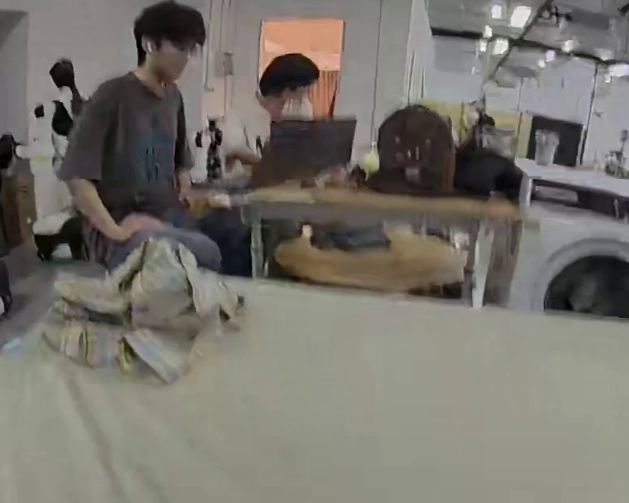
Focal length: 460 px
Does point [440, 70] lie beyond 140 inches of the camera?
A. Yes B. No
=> A
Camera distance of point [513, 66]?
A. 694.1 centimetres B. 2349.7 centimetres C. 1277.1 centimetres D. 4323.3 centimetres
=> A
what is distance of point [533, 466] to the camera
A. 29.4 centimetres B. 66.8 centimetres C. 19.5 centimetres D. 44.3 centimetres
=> D
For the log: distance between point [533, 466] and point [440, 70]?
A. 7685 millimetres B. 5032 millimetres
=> A
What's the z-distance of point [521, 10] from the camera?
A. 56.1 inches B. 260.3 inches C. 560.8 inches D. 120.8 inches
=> B
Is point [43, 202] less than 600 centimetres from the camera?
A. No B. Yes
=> B
